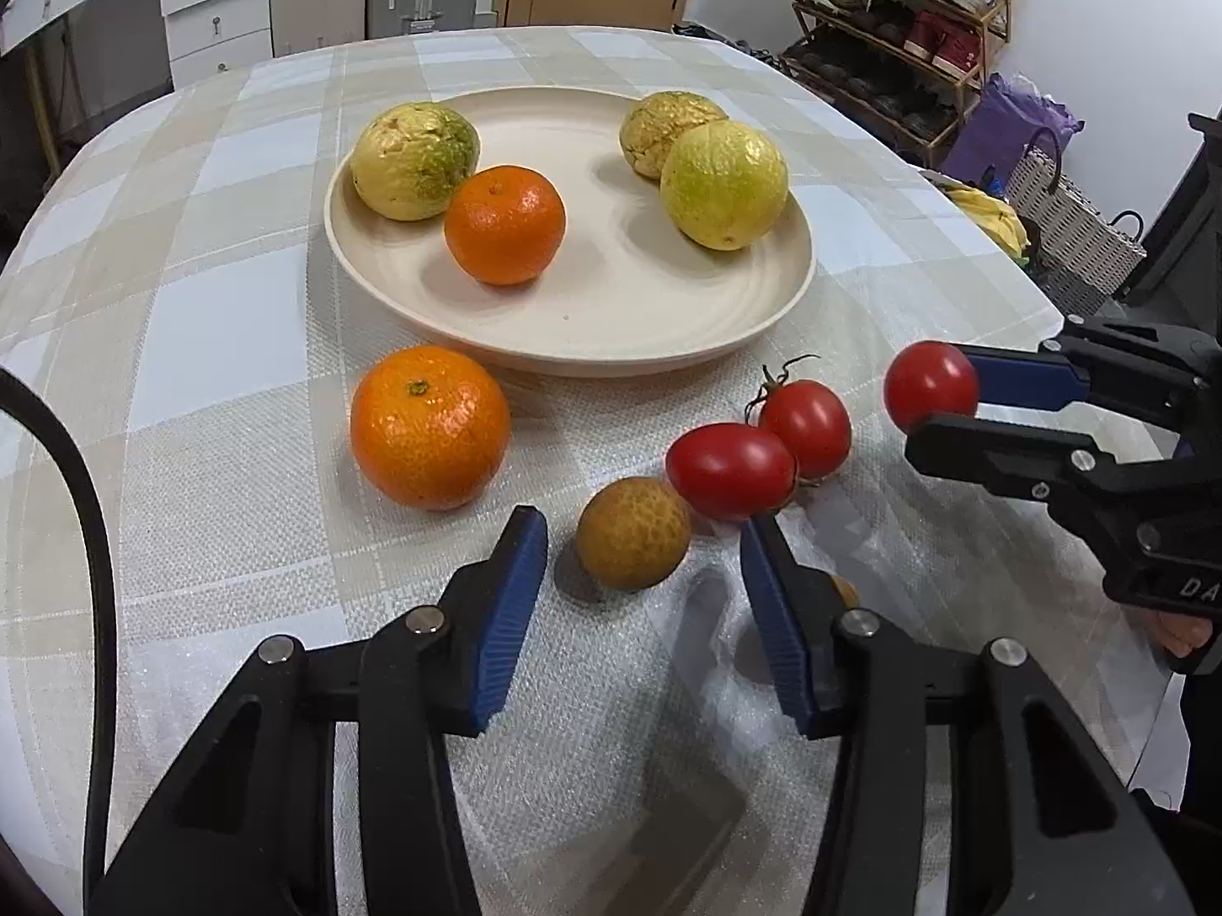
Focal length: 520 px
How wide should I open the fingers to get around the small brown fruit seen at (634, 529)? Around 3 centimetres.
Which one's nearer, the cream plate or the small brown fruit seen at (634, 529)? The small brown fruit.
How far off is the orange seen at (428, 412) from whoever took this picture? Around 11 centimetres.
